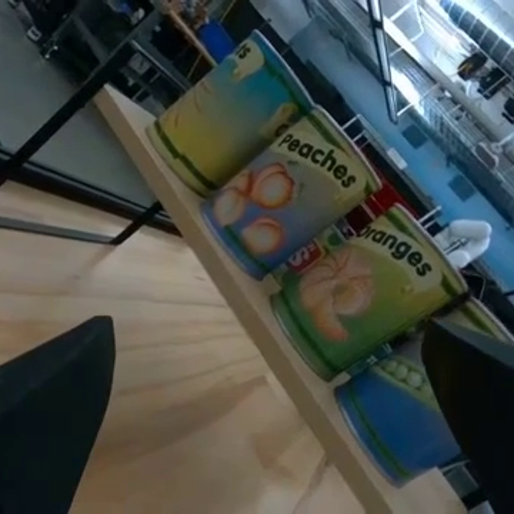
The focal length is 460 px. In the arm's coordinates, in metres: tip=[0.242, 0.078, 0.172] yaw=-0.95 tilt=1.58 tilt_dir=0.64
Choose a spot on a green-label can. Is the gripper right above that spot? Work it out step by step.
Green-label can: at (384, 280)
Going straight down, the gripper lands: left of the image
Offset right in the image ~ 0.076 m
Offset up in the image ~ 0.145 m
Image right, in the arm's axes = (cos(yaw), sin(yaw)) = (cos(-0.95), sin(-0.95)) = (0.582, -0.813)
Image up, in the arm's axes = (-sin(yaw), cos(yaw)) = (0.813, 0.582)
Move = offset right * image right + offset up * image up = 0.076 * (0.582, -0.813) + 0.145 * (0.813, 0.582) = (0.162, 0.023) m
New position = tip + move = (0.242, 0.078) + (0.162, 0.023) = (0.404, 0.101) m
Length of the move = sqrt(0.162**2 + 0.023**2) = 0.164 m
Lined up (within 0.02 m)? 0.164 >= 0.02, so no
